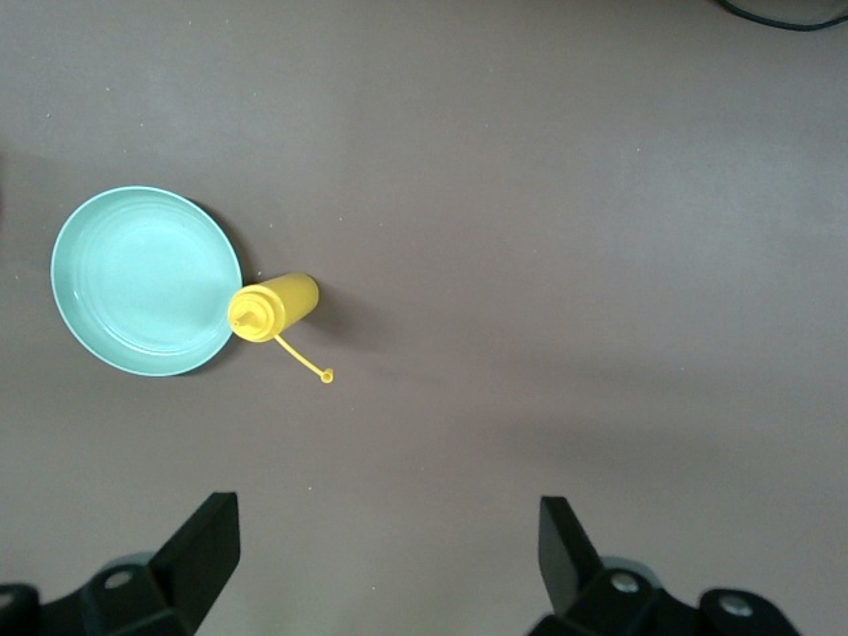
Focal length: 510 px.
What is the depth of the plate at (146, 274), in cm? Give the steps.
True size ≈ 19.6 cm
Edge pixels: (125, 369), (163, 191)
Size in pixels = √((163 - 125)² + (369 - 191)²) = 182 px
Distance = focal length × true size / size in pixels = 510 × 19.6 / 182 = 54.9 cm
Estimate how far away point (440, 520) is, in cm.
60.6
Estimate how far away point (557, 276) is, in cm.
54.9
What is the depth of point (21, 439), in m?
0.589
